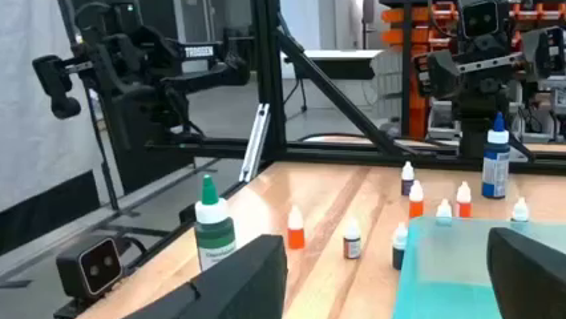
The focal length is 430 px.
[request] To crop the small orange bottle at (x=417, y=197) out of this picture while leaving the white cap at (x=521, y=209) in, which edge, right or left, should the crop come from?
[reply] Left.
[request] Numbering them 1 and 2 from the right in this photo, which gets number 1, the white cap at (x=521, y=209) or the small orange bottle at (x=417, y=197)?
[reply] The white cap.
